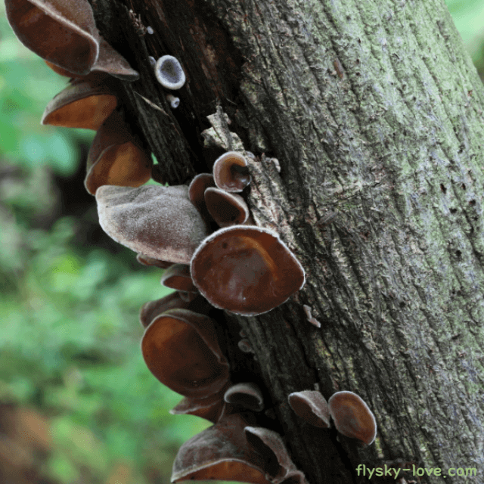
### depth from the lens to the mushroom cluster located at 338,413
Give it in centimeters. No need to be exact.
29cm.

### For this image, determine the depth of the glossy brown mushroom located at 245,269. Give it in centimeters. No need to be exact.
27cm.

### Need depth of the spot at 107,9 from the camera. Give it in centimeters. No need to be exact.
29cm.

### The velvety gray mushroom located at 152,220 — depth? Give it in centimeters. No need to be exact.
28cm.

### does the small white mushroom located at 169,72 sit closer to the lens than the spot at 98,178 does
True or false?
True.

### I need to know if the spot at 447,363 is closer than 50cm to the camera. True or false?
True.

